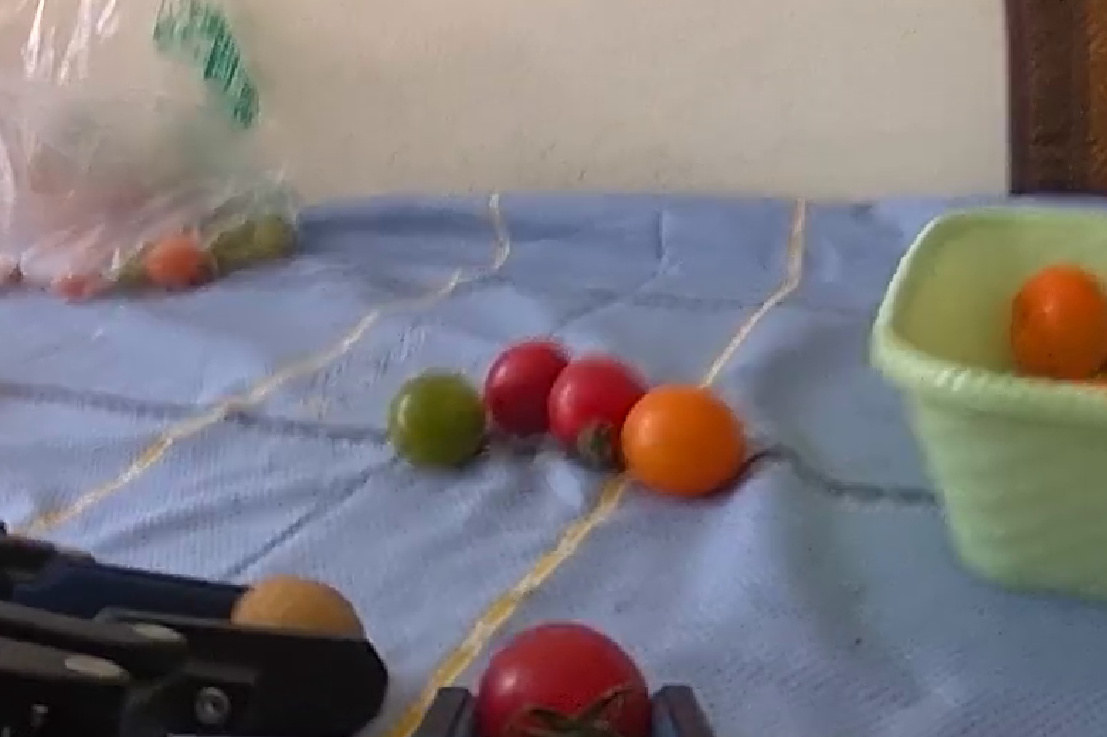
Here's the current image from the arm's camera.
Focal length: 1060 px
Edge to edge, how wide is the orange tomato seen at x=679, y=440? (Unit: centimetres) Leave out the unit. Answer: 3.2
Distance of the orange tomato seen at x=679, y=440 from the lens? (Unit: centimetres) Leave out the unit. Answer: 26.4
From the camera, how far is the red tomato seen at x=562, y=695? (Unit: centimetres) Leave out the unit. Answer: 13.9
